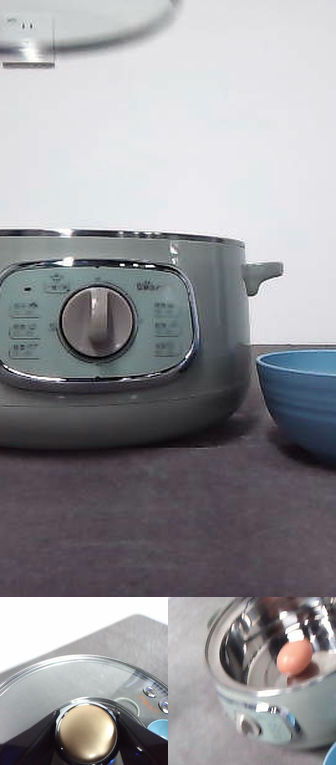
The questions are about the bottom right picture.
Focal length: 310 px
So how far away from us is the brown egg at pixel (295,657) in this picture in m? Return JSON. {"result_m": 0.419}
narrower than 0.039 meters, the brown egg at pixel (295,657)? Return JSON. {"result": false}
